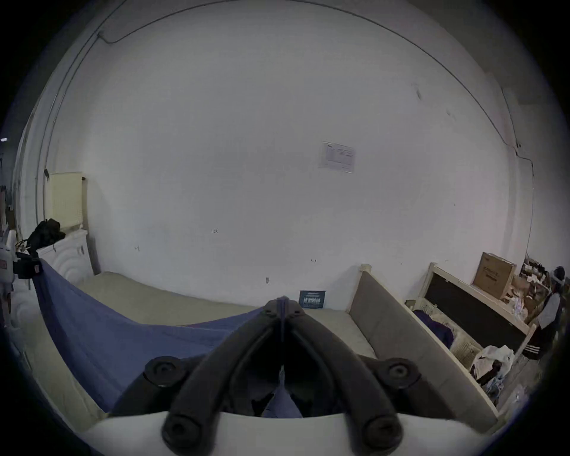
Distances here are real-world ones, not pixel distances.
How far is the point at (329, 187) away from the point at (173, 153)?

About 37.7 in.

What distance is the point at (371, 144) from the camera at?

About 35.2 in.

Next, the distance between the point at (283, 231) and the point at (284, 191).

About 8.9 in.

distance from camera to the point at (329, 187)?

About 36.8 in.

How far into the scene is the point at (284, 191), counting from the camera?

About 36.2 in.

Based on this photo, what's the distance between the point at (371, 144) and the point at (162, 272)?

About 63.9 in.

Am I right that the point at (173, 153) is closer to the camera than the point at (160, 318), or not? Write 1 for yes and 0 for no.

0

How much distance separates the camera from the point at (162, 272)?

About 37.0 in.

